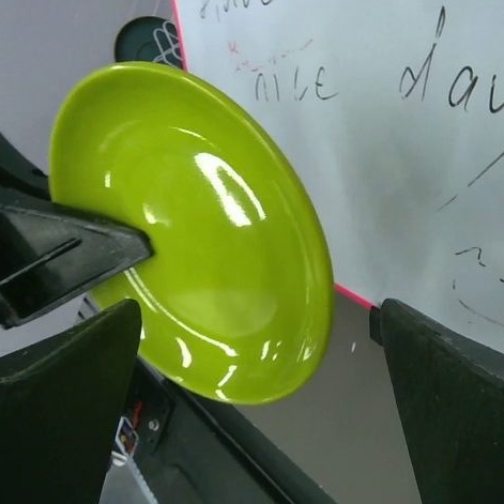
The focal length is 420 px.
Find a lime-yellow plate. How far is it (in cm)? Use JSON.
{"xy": [155, 151], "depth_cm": 17.6}
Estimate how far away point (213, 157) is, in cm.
16.3
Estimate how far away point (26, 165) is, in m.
0.22
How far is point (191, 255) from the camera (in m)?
0.19
